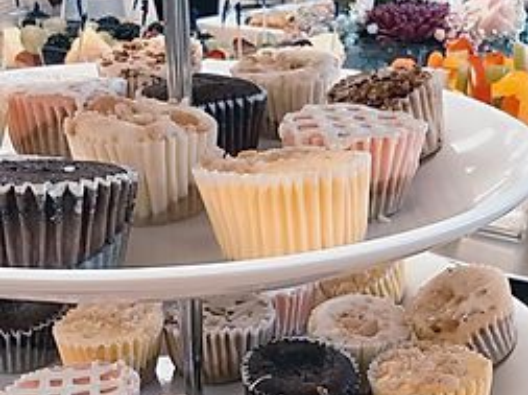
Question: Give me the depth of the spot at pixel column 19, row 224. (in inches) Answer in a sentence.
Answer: I'd estimate 22.1 in.

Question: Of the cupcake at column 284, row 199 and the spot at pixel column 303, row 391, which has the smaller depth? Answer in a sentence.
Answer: That's the cupcake at column 284, row 199.

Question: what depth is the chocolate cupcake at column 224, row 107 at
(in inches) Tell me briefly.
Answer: Roughly 27.6 in.

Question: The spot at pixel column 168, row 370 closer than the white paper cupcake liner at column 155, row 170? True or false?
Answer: False.

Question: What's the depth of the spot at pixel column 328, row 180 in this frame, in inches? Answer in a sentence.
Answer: It's about 23.7 in away.

